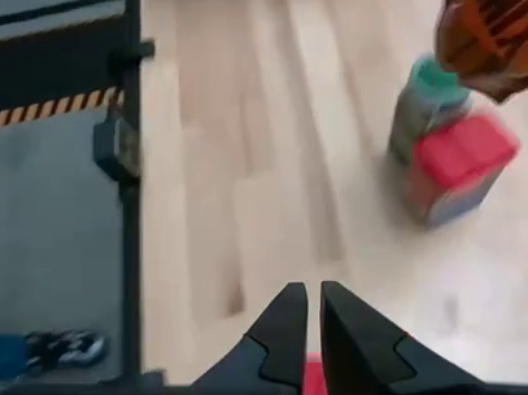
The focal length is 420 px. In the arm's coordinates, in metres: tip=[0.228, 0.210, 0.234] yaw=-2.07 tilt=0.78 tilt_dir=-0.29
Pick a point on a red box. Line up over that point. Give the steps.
Red box: pixel (466, 152)
Spot straight below the gripper: (347, 368)
Gap right in the image ~ 0.097 m
Gap up in the image ~ 0.139 m
Image right, in the arm's axes = (cos(yaw), sin(yaw)) = (cos(-2.07), sin(-2.07)) = (-0.479, -0.878)
Image up, in the arm's axes = (-sin(yaw), cos(yaw)) = (0.878, -0.479)
Move = gap right * image right + gap up * image up = 0.097 * (-0.479, -0.878) + 0.139 * (0.878, -0.479) = (0.076, -0.152) m
Target = tip + move = (0.228, 0.210) + (0.076, -0.152) = (0.304, 0.058) m
Distance to move = sqrt(0.076**2 + (-0.152)**2) = 0.170 m
Lined up already (within 0.02 m)? 0.170 >= 0.02, so no
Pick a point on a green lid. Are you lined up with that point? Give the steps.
Green lid: pixel (433, 82)
Spot straight below the gripper: (347, 368)
Gap right in the image ~ 0.078 m
Gap up in the image ~ 0.183 m
Image right, in the arm's axes = (cos(yaw), sin(yaw)) = (cos(-2.07), sin(-2.07)) = (-0.479, -0.878)
Image up, in the arm's axes = (-sin(yaw), cos(yaw)) = (0.878, -0.479)
Move = gap right * image right + gap up * image up = 0.078 * (-0.479, -0.878) + 0.183 * (0.878, -0.479) = (0.123, -0.156) m
Target = tip + move = (0.228, 0.210) + (0.123, -0.156) = (0.351, 0.054) m
Distance to move = sqrt(0.123**2 + (-0.156)**2) = 0.199 m
Lined up (within 0.02 m)? 0.199 >= 0.02, so no
